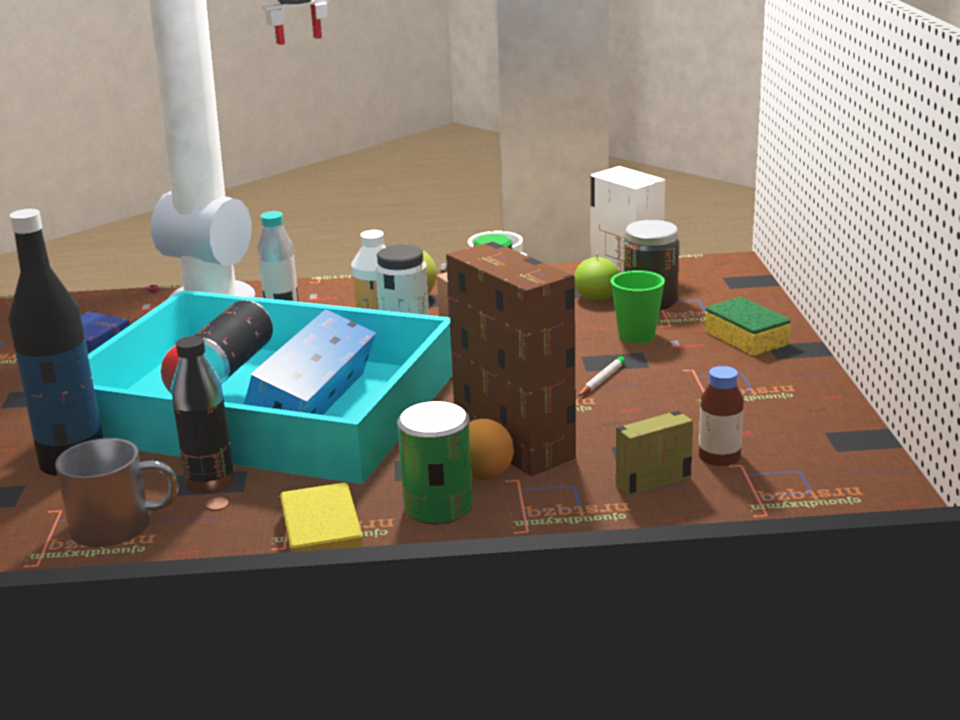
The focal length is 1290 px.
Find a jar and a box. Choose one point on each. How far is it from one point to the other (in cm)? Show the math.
Jar: pixel (654, 254), depth ≈ 179.5 cm
Box: pixel (312, 367), depth ≈ 153.6 cm
Gap across the image ≈ 47.0 cm
Depth gap = 179.5 - 153.6 = 25.9 cm
Straight-line distance = √(gap across the image² + depth gap²) = √(47.0² + 25.9²) = 53.7 cm
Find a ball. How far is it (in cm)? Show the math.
Location: (489, 449)
Opposite edges: (490, 420), (493, 477)
Size in the image = √((493 - 490)² + (477 - 420)²) = 57 px
Actual size ≈ 6.2 cm
Depth = focal length × actual size / size in the image = 1290 × 6.2 / 57 = 140.3 cm
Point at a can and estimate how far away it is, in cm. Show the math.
Location: (236, 337)
Opposite edges: (218, 315), (251, 356)
Size in the image = √((251 - 218)² + (356 - 315)²) = 53 px
Actual size ≈ 6.4 cm
Depth = focal length × actual size / size in the image = 1290 × 6.4 / 53 = 155.8 cm
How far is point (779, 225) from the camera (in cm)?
189.2
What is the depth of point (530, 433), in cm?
140.3
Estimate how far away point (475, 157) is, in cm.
525.8
